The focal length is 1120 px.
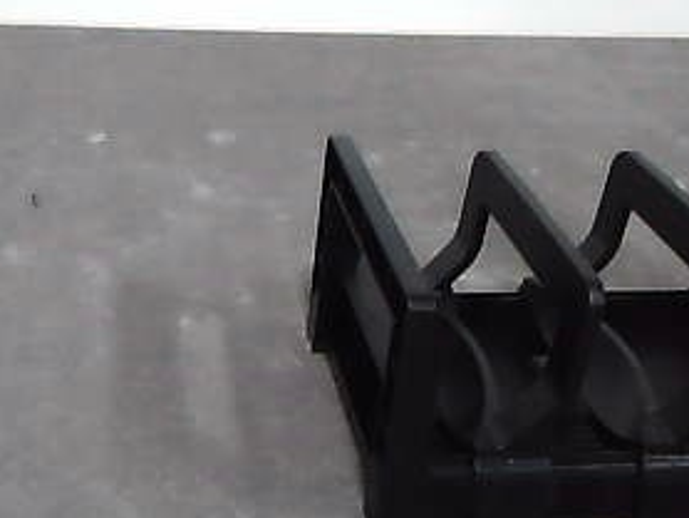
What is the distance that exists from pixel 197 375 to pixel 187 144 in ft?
0.716

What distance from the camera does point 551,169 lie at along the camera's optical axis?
0.598 meters

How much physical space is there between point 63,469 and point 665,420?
0.598 ft

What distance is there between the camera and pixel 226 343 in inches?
16.03

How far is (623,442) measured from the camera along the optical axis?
13.65 inches

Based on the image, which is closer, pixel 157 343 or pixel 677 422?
pixel 677 422

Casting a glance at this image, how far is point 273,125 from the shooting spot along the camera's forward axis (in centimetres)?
61.8

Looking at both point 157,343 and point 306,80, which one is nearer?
point 157,343

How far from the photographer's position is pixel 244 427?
1.186ft

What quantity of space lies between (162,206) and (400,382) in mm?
241

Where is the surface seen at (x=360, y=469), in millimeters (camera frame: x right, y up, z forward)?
(5, -66, 348)

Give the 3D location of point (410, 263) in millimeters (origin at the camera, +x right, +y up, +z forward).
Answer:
(18, -1, 306)

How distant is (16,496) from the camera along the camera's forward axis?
31.7 cm

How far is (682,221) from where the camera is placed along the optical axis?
1.199 ft

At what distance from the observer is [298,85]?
2.241 ft

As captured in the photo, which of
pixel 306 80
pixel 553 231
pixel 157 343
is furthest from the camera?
pixel 306 80

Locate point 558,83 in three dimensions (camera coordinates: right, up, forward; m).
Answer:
(0.131, 0.107, 0.729)

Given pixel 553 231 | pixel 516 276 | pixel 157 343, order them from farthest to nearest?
1. pixel 516 276
2. pixel 157 343
3. pixel 553 231

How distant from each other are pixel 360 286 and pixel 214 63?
1.265 feet

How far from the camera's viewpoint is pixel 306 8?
789 mm

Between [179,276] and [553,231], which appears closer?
[553,231]

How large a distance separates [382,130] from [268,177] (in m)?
0.098

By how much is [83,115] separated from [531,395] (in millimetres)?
346
